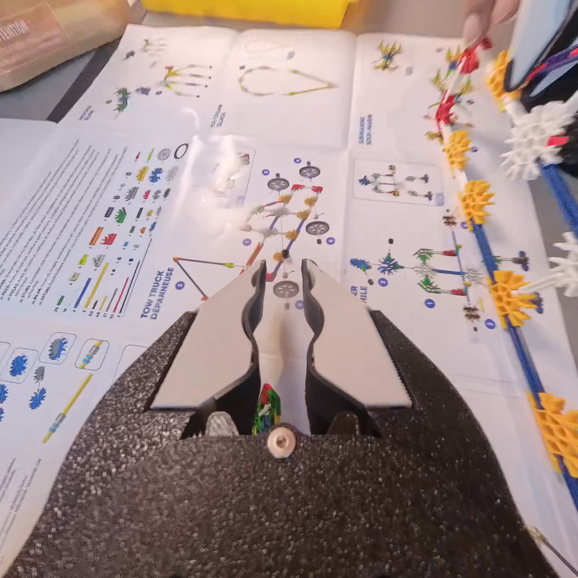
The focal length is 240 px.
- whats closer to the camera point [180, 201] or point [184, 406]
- Point [184, 406]
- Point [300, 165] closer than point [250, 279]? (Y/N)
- N
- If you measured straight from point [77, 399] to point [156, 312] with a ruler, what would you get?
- 6.8 centimetres
